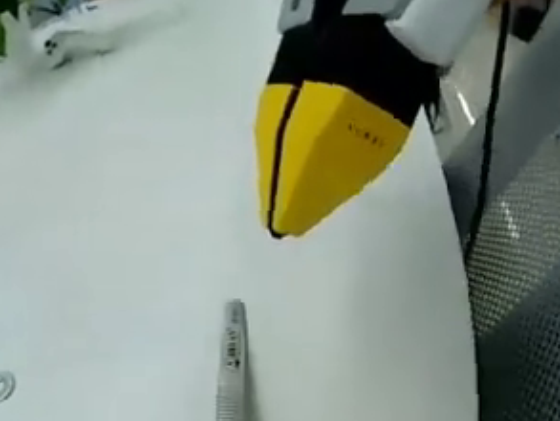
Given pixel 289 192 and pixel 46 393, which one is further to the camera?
pixel 46 393

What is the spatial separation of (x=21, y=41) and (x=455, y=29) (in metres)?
0.647

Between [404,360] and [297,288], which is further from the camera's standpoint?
[297,288]

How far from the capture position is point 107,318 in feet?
0.548

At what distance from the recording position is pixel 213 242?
20.2cm

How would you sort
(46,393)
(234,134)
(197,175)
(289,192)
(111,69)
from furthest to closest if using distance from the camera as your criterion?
(111,69) > (234,134) > (197,175) > (46,393) > (289,192)

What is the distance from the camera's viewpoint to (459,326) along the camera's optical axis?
0.159 meters

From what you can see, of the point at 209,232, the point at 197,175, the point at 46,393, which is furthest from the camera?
the point at 197,175

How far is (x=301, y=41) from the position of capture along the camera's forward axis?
124mm

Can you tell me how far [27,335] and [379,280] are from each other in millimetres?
171

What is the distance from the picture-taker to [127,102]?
36.3cm

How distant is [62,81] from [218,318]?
18.16 inches

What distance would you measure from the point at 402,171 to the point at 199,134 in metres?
0.145

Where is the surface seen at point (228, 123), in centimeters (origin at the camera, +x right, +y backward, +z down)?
(-3.8, -30.3, -6.8)

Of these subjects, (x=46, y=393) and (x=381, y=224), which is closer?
(x=46, y=393)

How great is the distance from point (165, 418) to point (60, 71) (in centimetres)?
55.5

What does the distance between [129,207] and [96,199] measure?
0.030 m

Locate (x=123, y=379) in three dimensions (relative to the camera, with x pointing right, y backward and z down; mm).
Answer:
(-63, -143, 67)

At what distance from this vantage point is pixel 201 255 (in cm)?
19.5

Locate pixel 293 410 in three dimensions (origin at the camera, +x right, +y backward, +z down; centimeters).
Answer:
(0.6, -13.3, 7.2)

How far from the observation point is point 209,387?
14.0cm

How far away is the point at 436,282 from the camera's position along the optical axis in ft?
0.587

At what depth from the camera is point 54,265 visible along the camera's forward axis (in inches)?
7.72
